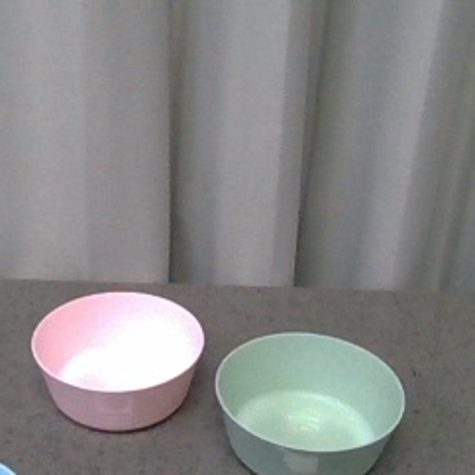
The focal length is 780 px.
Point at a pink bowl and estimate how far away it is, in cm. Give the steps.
Position in the image: (118, 352)
Endpoints: (36, 362), (197, 362)
Apparent size = 197 - 36 = 161 px
True size ≈ 11.4 cm
Depth = focal length * true size / apparent size = 780 * 11.4 / 161 = 55.2 cm
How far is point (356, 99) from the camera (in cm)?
64.9
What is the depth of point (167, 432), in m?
0.532
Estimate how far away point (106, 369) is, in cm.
59.1
